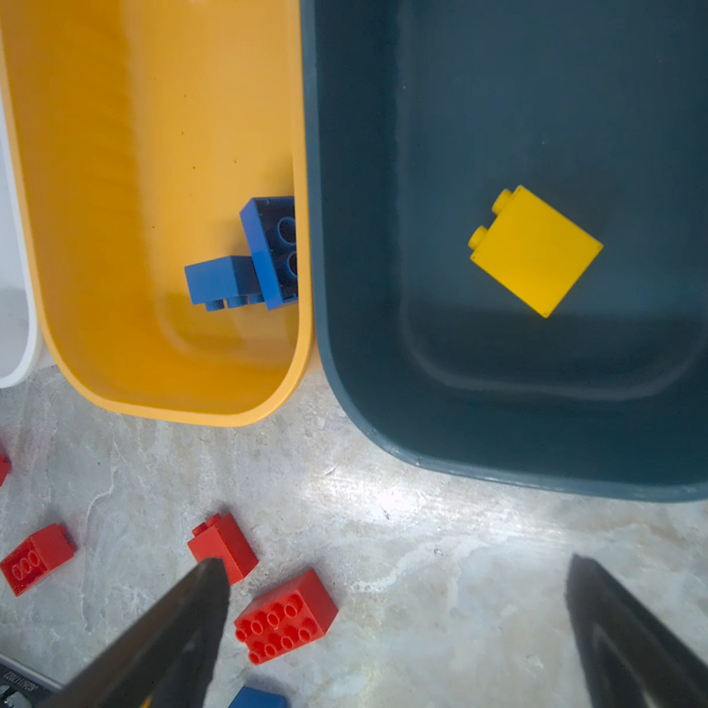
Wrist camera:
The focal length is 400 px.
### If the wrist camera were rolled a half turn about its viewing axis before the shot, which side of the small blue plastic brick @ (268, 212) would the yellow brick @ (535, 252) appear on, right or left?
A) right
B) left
B)

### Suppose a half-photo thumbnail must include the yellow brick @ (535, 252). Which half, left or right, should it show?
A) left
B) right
B)

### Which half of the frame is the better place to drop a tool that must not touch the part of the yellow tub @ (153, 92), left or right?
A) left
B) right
B)

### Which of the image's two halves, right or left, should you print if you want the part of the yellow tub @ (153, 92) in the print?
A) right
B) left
B)

